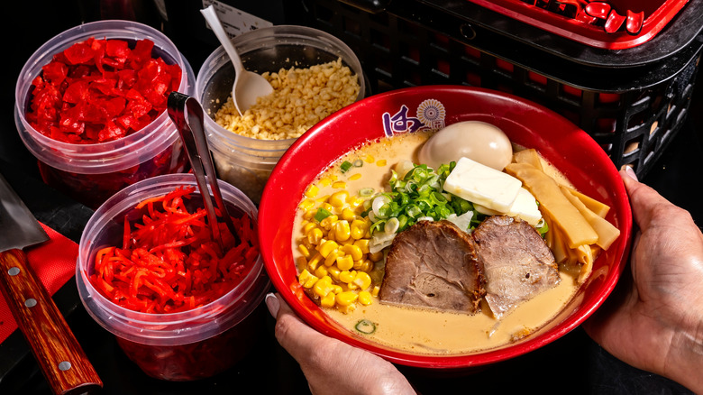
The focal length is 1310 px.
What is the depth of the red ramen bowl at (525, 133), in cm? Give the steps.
Edges: (258, 226), (631, 226)
Physical span ≈ 21.1 cm
Span in the image = 631 − 258 = 373 px
Depth = focal length × physical span ÷ span in the image = 1310 × 21.1 ÷ 373 = 74.1 cm
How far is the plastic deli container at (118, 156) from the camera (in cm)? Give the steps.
Edges: (96, 21), (96, 208)
Physical span ≈ 11.5 cm
Span in the image = 208 − 21 = 187 px
Depth = focal length × physical span ÷ span in the image = 1310 × 11.5 ÷ 187 = 80.6 cm
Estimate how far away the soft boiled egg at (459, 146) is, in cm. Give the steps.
Edges: (418, 152), (512, 155)
Physical span ≈ 5.4 cm
Span in the image = √((512 − 418)² + (155 − 152)²) = 94 px
Depth = focal length × physical span ÷ span in the image = 1310 × 5.4 ÷ 94 = 75.3 cm
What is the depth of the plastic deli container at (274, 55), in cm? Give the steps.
Edges: (219, 176), (349, 47)
Physical span ≈ 11.6 cm
Span in the image = √((349 − 219)² + (176 − 47)²) = 183 px
Depth = focal length × physical span ÷ span in the image = 1310 × 11.6 ÷ 183 = 83.0 cm
